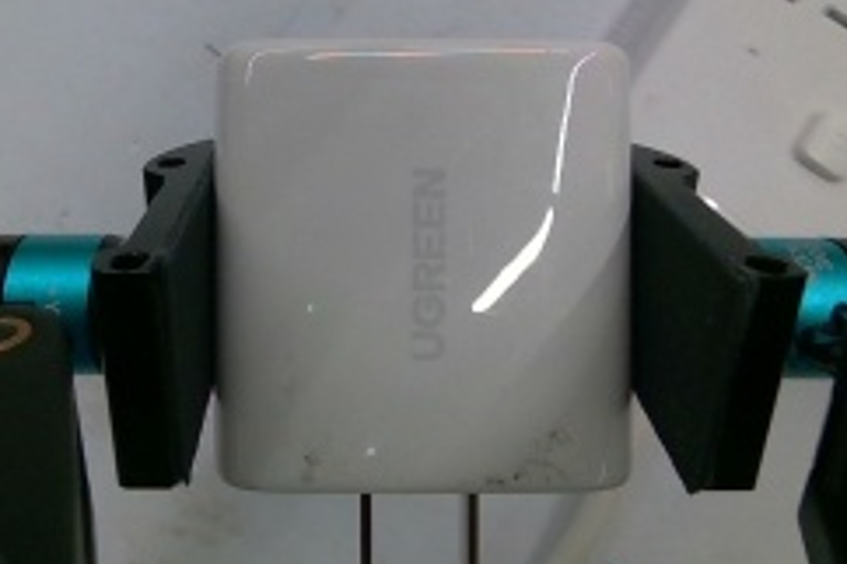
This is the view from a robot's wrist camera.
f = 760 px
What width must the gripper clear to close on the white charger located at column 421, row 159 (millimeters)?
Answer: Close to 50 mm.
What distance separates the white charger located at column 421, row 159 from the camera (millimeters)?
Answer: Close to 92 mm.
